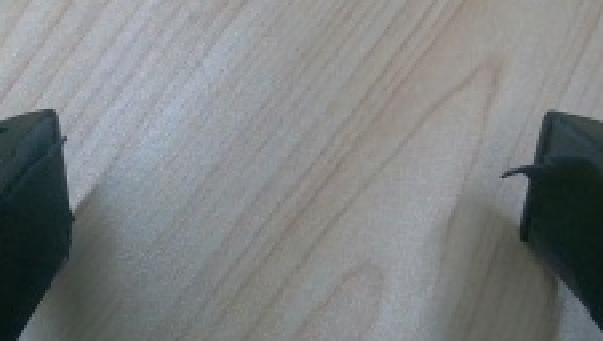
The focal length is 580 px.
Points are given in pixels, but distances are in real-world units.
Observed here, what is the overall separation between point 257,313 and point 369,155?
35 millimetres

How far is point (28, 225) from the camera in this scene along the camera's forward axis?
2.98 inches

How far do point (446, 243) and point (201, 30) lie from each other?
0.063 m

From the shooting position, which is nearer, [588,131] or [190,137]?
[588,131]

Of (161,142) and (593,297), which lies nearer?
(593,297)

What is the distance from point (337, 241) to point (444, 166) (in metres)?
0.025

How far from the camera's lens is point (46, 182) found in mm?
81

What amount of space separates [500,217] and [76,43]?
0.286 ft

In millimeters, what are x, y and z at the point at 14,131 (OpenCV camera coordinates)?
(-41, -5, 79)

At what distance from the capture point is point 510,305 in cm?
9.9

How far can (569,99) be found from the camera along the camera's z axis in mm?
116

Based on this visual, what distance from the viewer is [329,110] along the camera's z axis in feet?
0.364

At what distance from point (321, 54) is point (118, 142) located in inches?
1.70

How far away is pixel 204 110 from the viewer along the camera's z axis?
0.109m

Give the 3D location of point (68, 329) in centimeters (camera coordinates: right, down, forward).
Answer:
(-3.8, 2.6, 9.2)

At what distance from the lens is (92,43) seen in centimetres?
11.3

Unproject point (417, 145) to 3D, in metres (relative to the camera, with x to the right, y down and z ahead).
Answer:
(0.021, -0.005, 0.110)

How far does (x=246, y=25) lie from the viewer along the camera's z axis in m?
0.117

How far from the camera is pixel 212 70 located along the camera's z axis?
0.369 feet

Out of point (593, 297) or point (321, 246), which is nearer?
point (593, 297)

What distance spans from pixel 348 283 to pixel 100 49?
2.60 inches
